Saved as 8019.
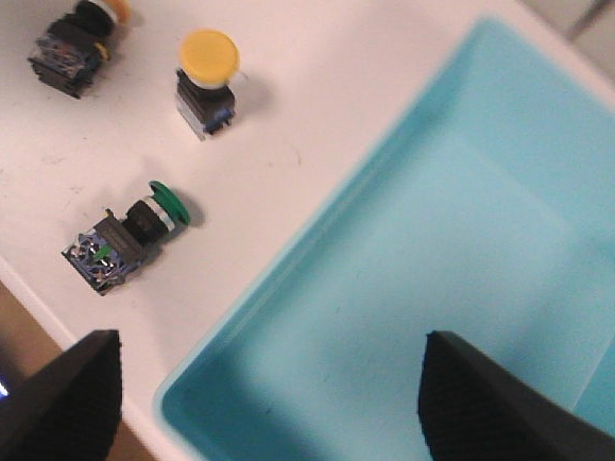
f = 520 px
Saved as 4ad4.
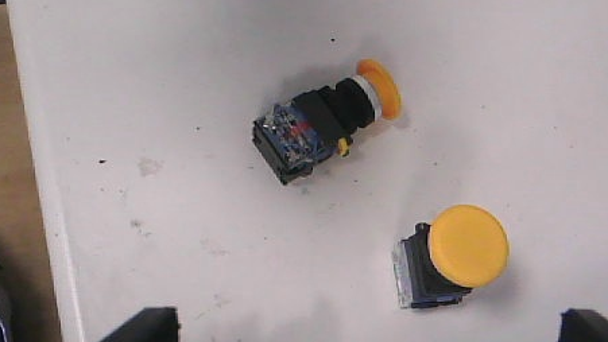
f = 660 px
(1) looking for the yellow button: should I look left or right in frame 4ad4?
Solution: right
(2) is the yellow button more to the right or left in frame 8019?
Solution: left
